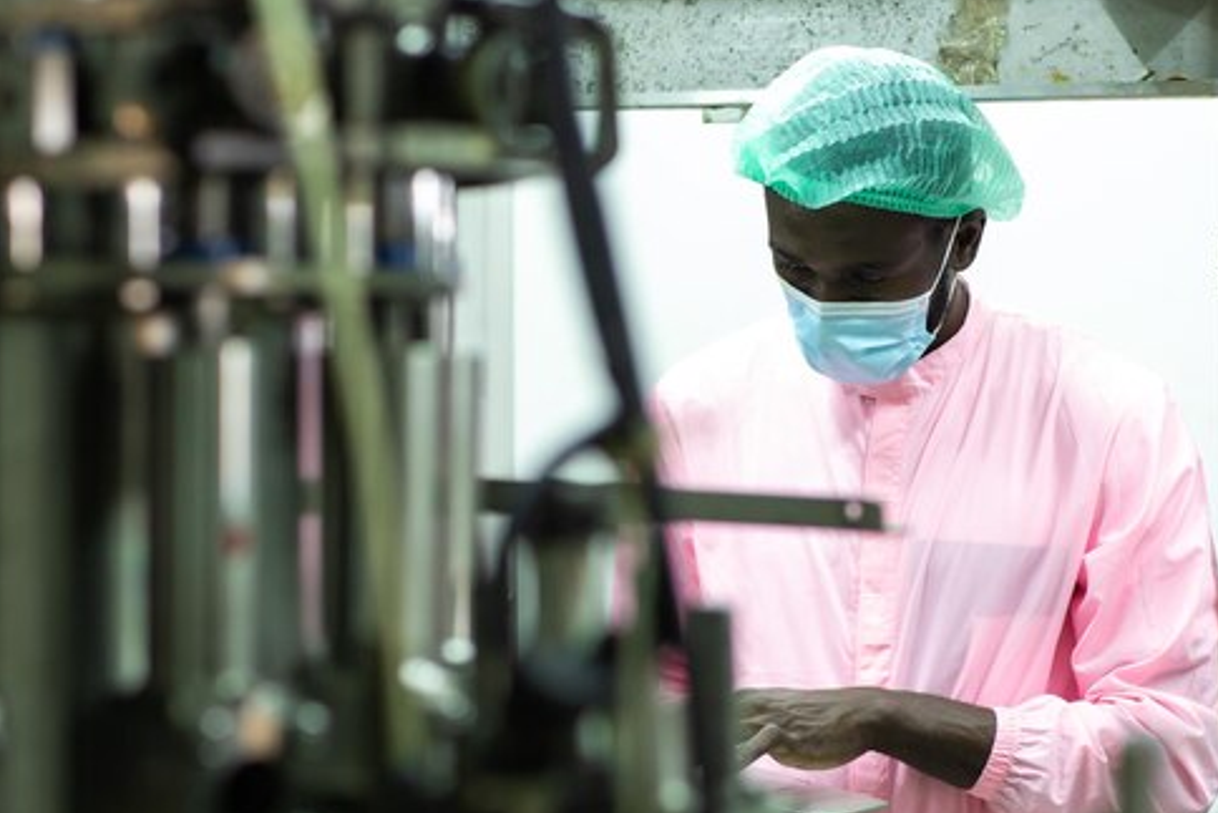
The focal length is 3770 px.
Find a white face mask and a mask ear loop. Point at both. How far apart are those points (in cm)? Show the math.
White face mask: at (866, 330), depth ≈ 322.8 cm
Mask ear loop: at (952, 285), depth ≈ 331.7 cm
Difference across the image ≈ 9.2 cm
Depth difference = 331.7 − 322.8 = 8.9 cm
Total distance = √(difference across the image² + depth difference²) = √(9.2² + 8.9²) = 12.8 cm
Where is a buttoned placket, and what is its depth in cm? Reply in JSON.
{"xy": [879, 580], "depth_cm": 324.2}
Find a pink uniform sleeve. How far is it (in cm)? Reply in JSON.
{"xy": [1128, 650], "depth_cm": 319.2}
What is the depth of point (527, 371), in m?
4.190
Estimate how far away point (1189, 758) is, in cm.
317.2
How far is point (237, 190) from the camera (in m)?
1.960
